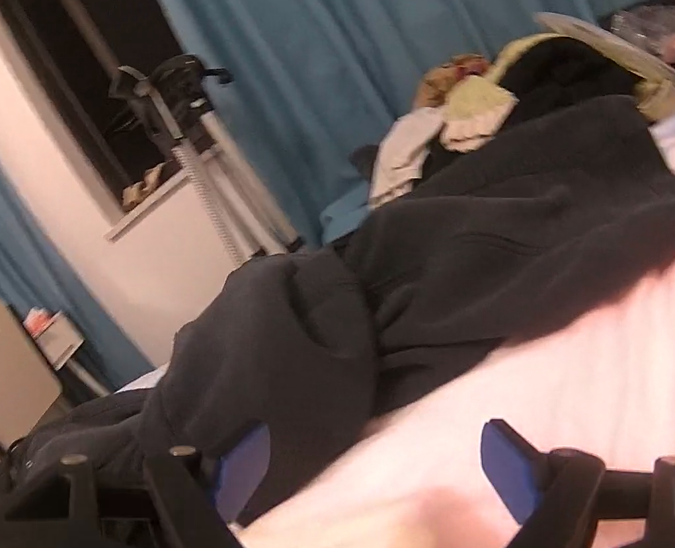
Question: Camera-to-spot at (31, 35) range in metres? Digits only.
Answer: 1.473

Question: How far away does the spot at (523, 60) sit from the point where this was shot in metres? Digits only.
Answer: 0.873

Question: What's the depth to the spot at (30, 227) in metres? Digits only.
Answer: 1.656

Question: Kindly provide the distance between the spot at (30, 227) and the spot at (31, 35). In metres, please. Digits only.
Answer: 0.759

Question: What's nearer the camera in this picture, the spot at (593, 26) or the spot at (141, 59)?
Answer: spot at (593, 26)

Question: Going by depth from the camera, is the spot at (603, 1) the nearer one relative to the spot at (441, 457)? Yes or no?
Answer: no

Question: How far is it from the spot at (141, 59) over to the spot at (603, 1) in metres? Digits only.
Answer: 1.447

